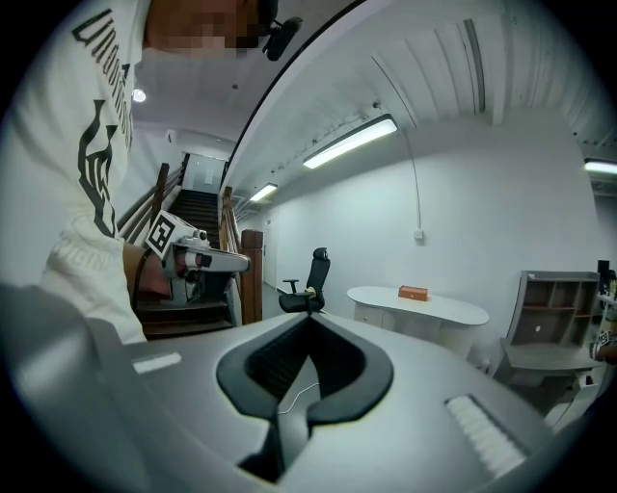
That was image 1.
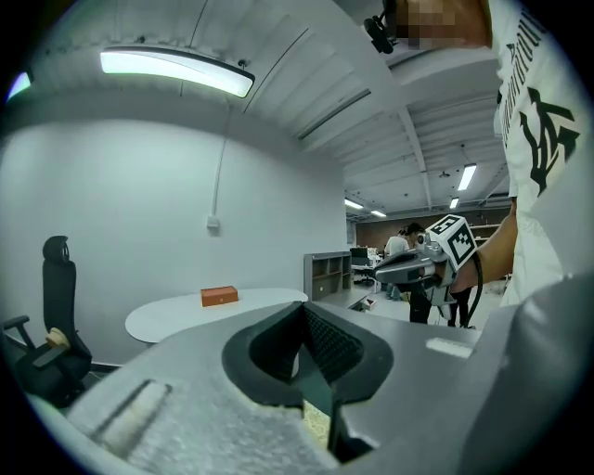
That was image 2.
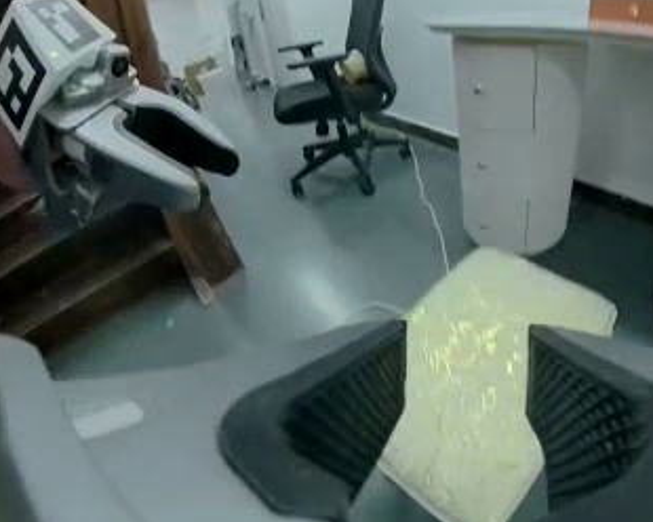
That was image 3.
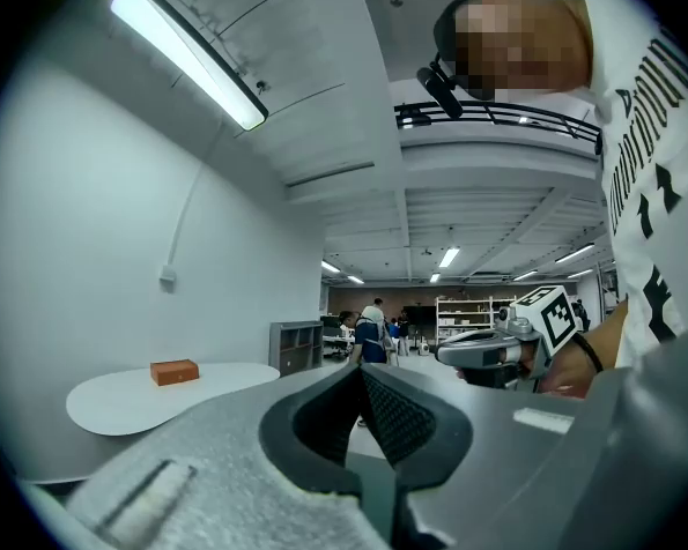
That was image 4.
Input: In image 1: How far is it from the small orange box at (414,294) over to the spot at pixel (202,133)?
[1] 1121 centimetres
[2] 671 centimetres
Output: 2
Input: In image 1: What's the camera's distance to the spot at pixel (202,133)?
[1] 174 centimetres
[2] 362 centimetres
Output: 2
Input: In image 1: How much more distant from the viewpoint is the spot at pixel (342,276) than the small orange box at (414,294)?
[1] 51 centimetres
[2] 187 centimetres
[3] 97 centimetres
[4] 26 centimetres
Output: 3
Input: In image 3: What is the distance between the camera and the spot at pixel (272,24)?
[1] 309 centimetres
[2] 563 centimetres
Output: 1
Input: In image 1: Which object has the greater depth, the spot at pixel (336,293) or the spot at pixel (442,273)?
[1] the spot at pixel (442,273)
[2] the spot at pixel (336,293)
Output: 2
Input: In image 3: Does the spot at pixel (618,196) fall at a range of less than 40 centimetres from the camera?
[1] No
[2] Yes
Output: 1
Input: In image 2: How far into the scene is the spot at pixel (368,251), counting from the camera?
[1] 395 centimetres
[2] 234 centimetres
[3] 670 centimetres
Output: 1
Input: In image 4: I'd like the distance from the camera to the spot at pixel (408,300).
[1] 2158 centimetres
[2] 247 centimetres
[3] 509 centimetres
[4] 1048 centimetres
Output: 3
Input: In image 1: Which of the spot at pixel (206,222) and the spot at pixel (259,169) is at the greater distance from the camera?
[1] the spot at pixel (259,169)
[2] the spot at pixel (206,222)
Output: 2
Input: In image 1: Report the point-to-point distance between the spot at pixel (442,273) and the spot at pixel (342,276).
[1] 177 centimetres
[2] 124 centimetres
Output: 2
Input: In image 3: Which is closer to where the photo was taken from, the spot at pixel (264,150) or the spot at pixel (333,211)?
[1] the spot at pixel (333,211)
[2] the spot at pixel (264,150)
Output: 1
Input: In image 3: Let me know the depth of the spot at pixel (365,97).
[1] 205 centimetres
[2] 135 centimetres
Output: 2
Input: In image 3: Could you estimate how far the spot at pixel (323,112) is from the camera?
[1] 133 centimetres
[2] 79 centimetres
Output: 1
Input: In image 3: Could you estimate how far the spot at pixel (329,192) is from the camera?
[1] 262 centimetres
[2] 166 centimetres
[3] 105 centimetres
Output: 2
